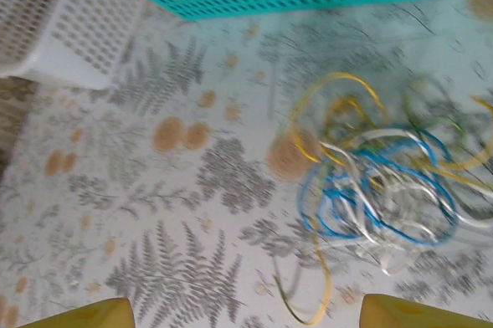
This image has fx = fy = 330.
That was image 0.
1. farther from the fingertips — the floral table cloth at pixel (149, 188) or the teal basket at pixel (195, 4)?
the teal basket
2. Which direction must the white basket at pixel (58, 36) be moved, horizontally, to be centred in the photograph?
right
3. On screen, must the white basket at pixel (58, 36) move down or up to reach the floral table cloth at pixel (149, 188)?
down
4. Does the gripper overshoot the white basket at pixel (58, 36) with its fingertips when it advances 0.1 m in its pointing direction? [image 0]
no
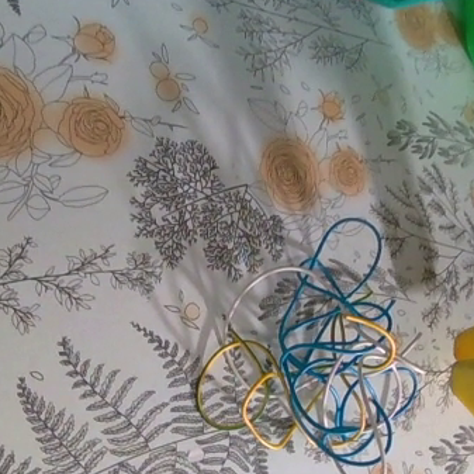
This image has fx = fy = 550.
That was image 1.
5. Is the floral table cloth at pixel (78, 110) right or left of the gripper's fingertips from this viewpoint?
left
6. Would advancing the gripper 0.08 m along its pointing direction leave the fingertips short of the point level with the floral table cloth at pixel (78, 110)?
yes
